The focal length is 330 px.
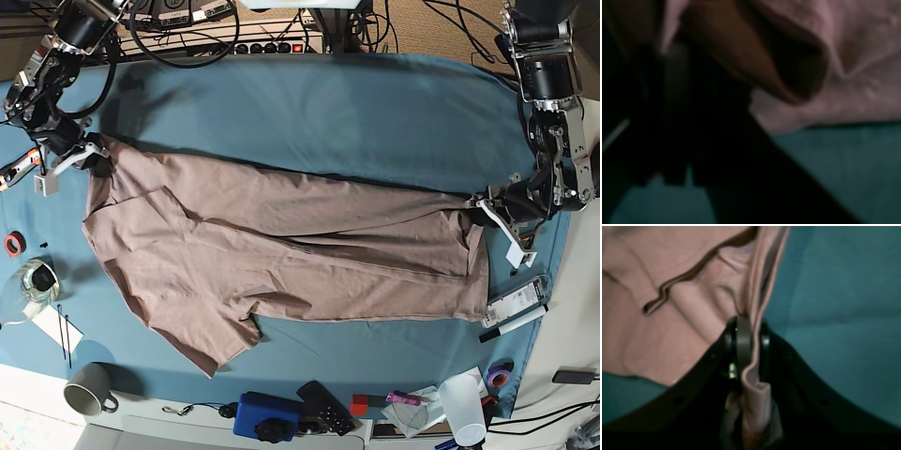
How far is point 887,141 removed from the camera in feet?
0.594

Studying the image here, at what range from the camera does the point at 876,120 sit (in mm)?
168

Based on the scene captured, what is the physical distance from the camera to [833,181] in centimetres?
16.9

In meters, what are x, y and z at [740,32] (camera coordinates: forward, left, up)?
(0.116, 0.004, 0.027)

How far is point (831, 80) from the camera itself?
0.145 meters

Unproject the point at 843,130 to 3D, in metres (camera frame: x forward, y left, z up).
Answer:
(0.163, -0.039, -0.008)

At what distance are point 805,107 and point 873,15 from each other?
48 millimetres

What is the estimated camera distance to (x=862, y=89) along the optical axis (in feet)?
0.515

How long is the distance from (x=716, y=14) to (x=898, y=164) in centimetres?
12.9

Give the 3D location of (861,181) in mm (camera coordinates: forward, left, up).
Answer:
(179, -50, -33)

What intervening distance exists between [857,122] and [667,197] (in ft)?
0.301

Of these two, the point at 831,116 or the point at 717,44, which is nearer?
the point at 717,44

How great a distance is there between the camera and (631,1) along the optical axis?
9.6 centimetres

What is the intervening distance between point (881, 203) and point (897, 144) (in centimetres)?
3.1

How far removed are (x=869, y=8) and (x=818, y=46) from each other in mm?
37

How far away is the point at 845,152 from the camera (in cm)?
16.8

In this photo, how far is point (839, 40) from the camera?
0.143 meters

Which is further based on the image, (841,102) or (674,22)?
(841,102)

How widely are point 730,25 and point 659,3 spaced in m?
0.026

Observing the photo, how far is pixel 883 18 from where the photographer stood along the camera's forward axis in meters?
0.153
